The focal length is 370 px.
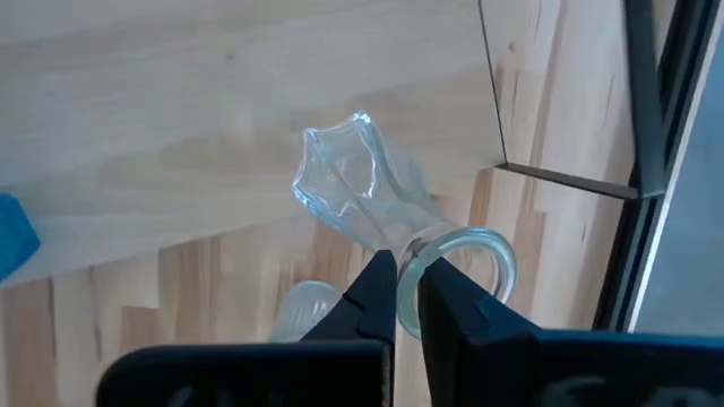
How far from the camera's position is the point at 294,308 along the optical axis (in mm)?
321

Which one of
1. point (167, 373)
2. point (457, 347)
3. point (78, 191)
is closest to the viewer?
point (167, 373)

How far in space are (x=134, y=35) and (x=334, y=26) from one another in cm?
13.3

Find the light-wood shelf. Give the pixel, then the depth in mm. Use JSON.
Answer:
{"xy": [226, 102], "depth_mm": 253}

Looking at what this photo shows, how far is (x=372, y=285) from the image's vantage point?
0.080 meters

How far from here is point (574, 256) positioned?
1.119 feet

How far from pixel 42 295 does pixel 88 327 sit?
0.047m

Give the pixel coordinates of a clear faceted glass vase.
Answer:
[352,185]

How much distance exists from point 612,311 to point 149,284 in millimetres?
424

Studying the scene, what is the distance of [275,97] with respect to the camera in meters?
0.254

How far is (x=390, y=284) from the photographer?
8.1 cm

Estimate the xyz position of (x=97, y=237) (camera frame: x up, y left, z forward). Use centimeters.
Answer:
(-2.5, 19.9, 26.5)

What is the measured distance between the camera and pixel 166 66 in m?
0.246

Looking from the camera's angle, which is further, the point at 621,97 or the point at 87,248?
the point at 621,97

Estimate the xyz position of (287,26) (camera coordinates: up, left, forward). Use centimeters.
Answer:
(11.9, 5.5, 24.5)

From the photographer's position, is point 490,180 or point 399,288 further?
point 490,180

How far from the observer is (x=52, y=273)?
26.8cm

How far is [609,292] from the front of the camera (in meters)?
0.345

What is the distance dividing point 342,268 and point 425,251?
0.238 meters
